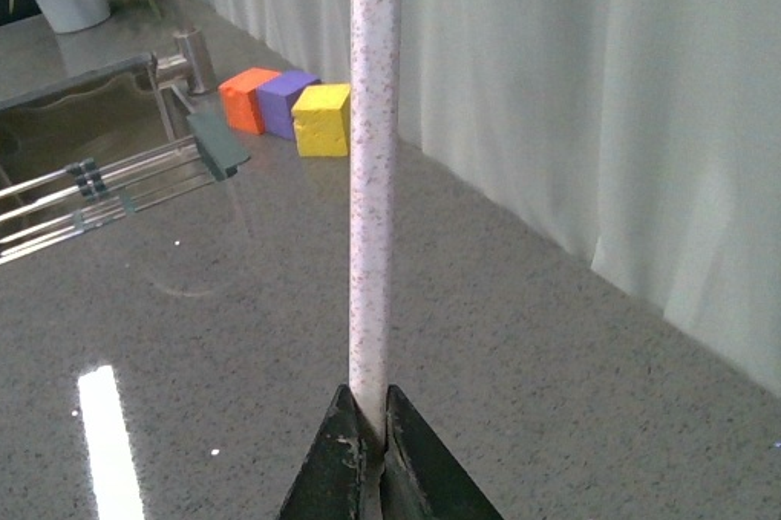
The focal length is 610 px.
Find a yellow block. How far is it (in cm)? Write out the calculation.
Position in the image: (320, 113)
Endpoints: (321, 84), (321, 155)
Size in pixels = 155 - 84 = 71 px
True size ≈ 8.3 cm
Distance from the camera = focal length × true size / size in pixels = 610 × 8.3 / 71 = 71.3 cm
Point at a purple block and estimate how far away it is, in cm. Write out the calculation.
Position in the image: (279, 92)
Endpoints: (268, 131), (295, 70)
Size in pixels = √((295 - 268)² + (131 - 70)²) = 67 px
True size ≈ 8.4 cm
Distance from the camera = focal length × true size / size in pixels = 610 × 8.4 / 67 = 76.5 cm
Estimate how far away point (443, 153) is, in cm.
64.2
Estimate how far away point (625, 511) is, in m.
0.325
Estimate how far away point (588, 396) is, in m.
0.388
